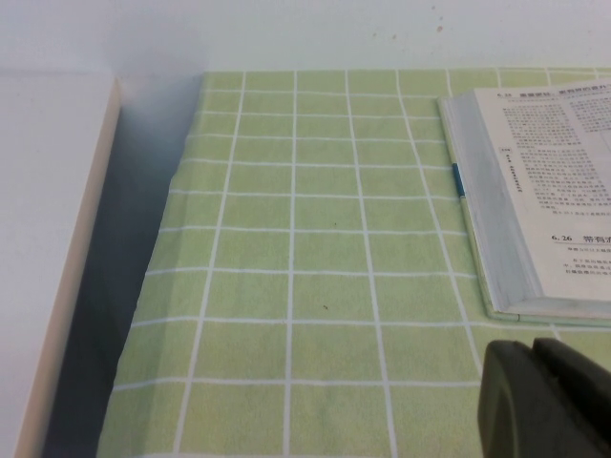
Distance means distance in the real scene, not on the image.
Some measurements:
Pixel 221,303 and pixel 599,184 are 268 millimetres apart.
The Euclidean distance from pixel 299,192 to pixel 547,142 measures 196 millimetres.
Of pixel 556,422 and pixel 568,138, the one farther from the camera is pixel 568,138.
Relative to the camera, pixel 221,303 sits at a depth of 335 millimetres.
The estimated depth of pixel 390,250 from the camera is 374 millimetres.
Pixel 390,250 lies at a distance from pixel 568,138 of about 185 millimetres.
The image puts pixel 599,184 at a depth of 398 millimetres.
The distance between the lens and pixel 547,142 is 447 millimetres.
